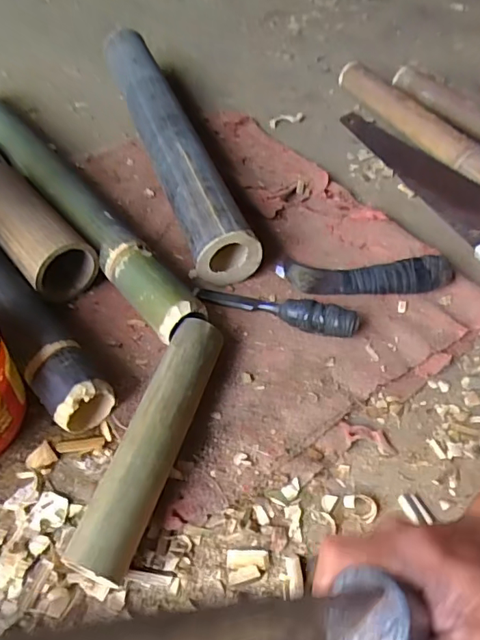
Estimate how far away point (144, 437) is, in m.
0.452
